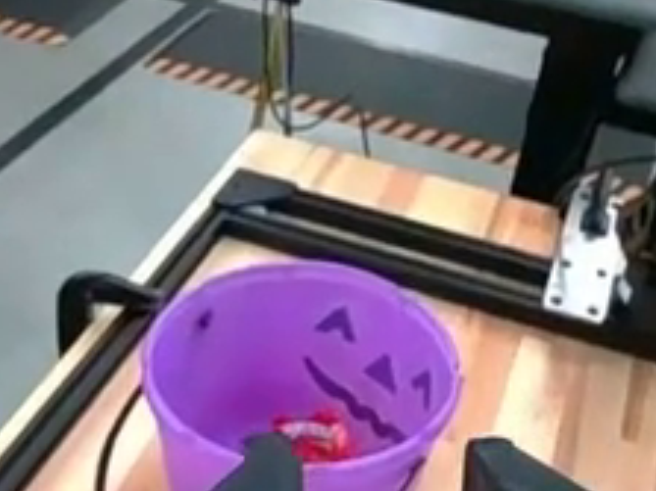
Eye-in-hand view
Tell me the distance between the spot at pixel (504, 286) and the spot at pixel (7, 10). Give it in m.
Looks like 2.792m.
Do you think the spot at pixel (369, 239) or the spot at pixel (454, 113) is closer to the camera?
The spot at pixel (369, 239), it seems.
How far away from the viewer does the spot at pixel (578, 239) sit? Give it in m.
0.849m, roughly.
What depth does the camera see the spot at pixel (622, 271) at? Give it in m.
0.808m.
How far is the spot at pixel (504, 286) from where the picture was taken? Give it in m.
Close to 0.806m.
